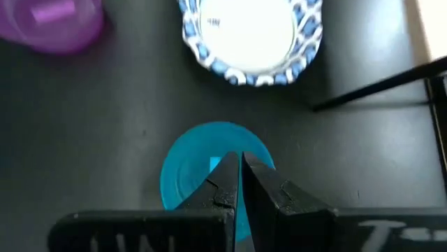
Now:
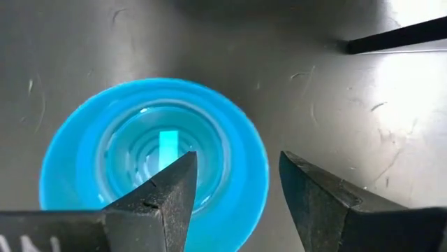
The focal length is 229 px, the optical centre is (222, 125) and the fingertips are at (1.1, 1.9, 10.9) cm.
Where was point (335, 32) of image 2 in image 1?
[307, 100]
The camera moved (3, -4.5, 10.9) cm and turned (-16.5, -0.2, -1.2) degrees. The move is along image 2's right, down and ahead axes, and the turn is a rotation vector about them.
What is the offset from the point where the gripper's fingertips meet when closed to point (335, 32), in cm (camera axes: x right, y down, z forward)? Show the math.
In image 1: (307, 100)
Lens distortion: small
With the camera's turn undone = (307, 100) rotated by (16.5, 0.2, 1.2) degrees = (316, 31)
Shift in x = 316 - 335 = -19 px
Pixels from centre = 316 - 222 = 94 px
Depth = (focal length * move right - pixels from centre * move ahead) / shift = (229 * 3 - 94 * 10.9) / (-19) = (687 - 1024.6) / (-19) = -337.6 / (-19) = 17.8 cm
Right of the camera ~ 9.0 cm
Down from the camera ~ -7.3 cm
From the fingertips = (right, down, depth) - fingertips = (9.0, -7.3, 17.8) - (1.1, 1.9, 10.9) = (7.9, -9.2, 6.9) cm
Would closing now pinch that exact spot? no
